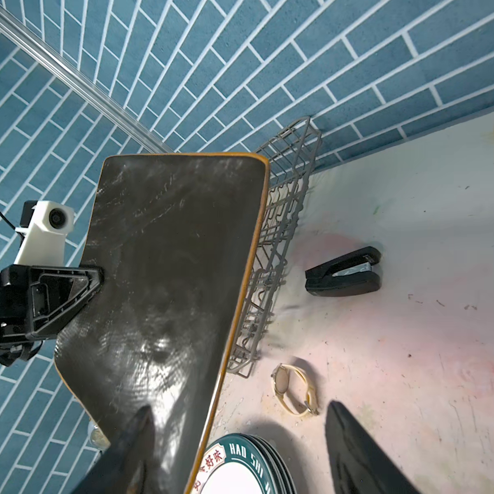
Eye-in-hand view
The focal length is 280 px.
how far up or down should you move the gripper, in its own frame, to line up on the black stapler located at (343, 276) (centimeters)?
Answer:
Down: 9.7 cm
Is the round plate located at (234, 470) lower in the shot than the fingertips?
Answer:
Yes
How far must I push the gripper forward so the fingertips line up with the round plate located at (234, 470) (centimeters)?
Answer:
13.2 cm
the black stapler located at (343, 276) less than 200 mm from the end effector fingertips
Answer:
No
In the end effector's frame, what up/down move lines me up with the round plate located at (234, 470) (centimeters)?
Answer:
Down: 28.3 cm
